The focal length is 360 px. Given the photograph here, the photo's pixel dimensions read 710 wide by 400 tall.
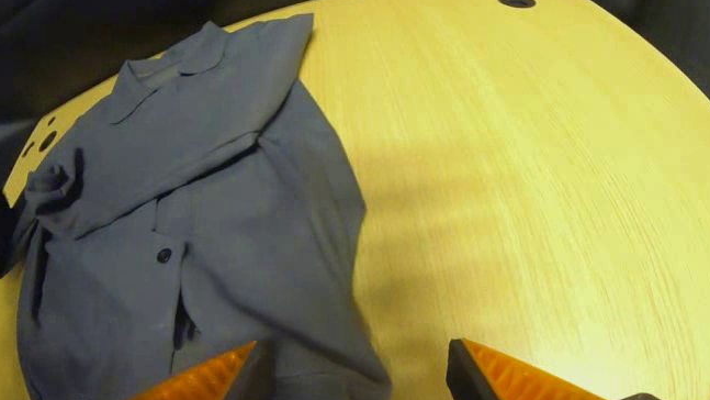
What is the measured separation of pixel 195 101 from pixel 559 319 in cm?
44.0

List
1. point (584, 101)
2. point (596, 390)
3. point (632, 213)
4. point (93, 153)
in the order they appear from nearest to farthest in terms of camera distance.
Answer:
point (596, 390) → point (632, 213) → point (584, 101) → point (93, 153)

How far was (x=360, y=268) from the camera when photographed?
0.230m

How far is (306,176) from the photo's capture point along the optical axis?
10.28 inches

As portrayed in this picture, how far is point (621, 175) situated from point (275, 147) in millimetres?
290

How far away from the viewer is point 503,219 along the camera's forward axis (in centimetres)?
22.7

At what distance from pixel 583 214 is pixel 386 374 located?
0.180 m

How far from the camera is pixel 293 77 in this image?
0.351m

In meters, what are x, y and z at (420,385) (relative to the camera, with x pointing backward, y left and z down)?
(-0.178, -0.039, 0.123)

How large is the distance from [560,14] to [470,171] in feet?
1.133

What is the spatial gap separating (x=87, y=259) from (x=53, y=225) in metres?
0.133

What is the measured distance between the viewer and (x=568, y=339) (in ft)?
0.562

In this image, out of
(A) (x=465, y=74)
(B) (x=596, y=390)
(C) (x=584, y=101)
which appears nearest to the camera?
(B) (x=596, y=390)

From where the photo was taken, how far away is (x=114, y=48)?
0.466m

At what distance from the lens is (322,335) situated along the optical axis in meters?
0.186

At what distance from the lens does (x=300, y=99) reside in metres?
0.339

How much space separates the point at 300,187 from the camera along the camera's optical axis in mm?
257

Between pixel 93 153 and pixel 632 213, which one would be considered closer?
pixel 632 213

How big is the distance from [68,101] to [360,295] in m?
0.796

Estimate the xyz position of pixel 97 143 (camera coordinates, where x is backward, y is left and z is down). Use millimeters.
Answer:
(-396, 366, -92)

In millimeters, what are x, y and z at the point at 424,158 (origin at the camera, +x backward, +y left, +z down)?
(-271, -54, -37)

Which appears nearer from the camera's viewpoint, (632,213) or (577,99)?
(632,213)

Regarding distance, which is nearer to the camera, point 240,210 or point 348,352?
point 348,352
